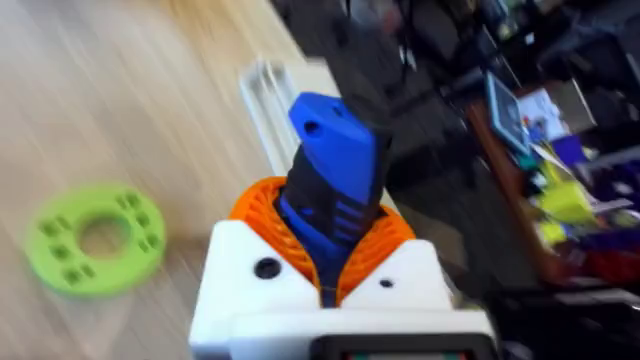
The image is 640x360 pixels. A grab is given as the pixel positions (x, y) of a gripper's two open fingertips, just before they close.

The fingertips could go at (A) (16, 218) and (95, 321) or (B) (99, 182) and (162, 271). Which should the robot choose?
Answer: B

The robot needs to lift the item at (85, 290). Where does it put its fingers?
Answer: [[58, 198], [138, 288]]

